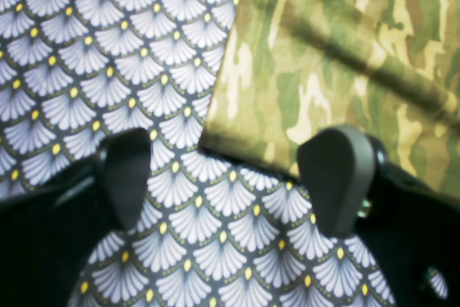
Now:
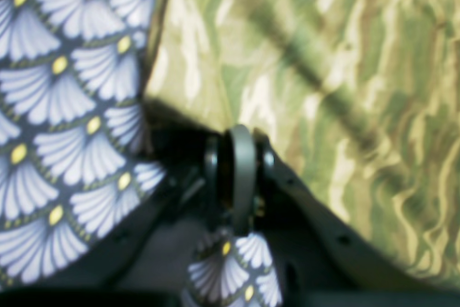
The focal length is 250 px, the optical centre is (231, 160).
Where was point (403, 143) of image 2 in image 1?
out of view
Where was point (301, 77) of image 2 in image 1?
[345, 65]
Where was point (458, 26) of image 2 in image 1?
out of view
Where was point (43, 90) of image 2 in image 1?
[174, 119]
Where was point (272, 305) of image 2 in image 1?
[356, 253]
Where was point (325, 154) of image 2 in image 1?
[384, 122]
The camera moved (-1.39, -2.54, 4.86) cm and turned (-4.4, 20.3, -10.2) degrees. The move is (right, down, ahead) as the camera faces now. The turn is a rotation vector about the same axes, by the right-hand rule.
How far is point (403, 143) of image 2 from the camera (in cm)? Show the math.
Match in image 1: out of view, so can't triangulate
Depth ≈ 20.5 cm
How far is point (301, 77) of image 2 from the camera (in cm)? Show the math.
Match in image 1: (345, 65)
Lens distortion: small
With the camera's turn undone = (345, 65) rotated by (4.4, -20.3, 10.2) degrees = (267, 66)
Parallax in x = 267 - 301 = -34 px
Pixels from centre = 267 - 231 = 36 px
Depth = (focal length × move right - pixels from centre × move ahead) / parallax = (250 × (-1.39) - 36 × 4.86) / (-34) = (-347.5 - 174.96) / (-34) = -522.46 / (-34) = 15.4 cm
